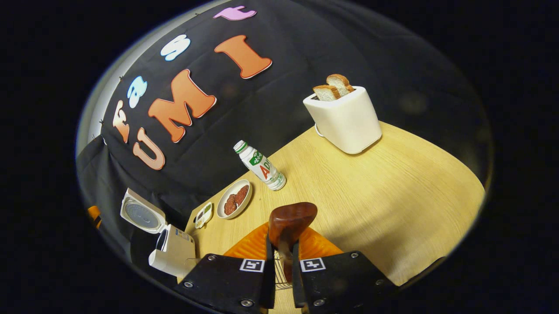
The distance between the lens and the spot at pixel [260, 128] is 65.9 cm.
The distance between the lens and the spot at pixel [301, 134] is 64.5 cm.
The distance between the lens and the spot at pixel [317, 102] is 30.2 cm.
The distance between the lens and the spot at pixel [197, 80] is 47.7 cm.
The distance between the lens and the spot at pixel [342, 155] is 36.5 cm.
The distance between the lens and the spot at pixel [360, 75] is 49.6 cm.
